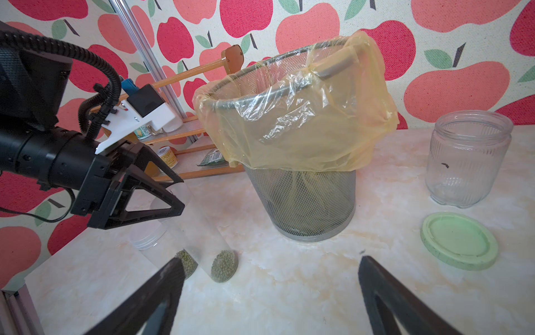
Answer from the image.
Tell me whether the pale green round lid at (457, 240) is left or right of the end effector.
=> Right.
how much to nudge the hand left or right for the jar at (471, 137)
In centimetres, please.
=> Right by 26.8 centimetres.
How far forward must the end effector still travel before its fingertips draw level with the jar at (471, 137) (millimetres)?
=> Around 176 millimetres.
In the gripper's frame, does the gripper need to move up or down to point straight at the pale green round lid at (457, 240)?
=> Down.
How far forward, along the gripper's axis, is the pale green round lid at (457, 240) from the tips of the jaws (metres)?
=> Around 0.134 metres.
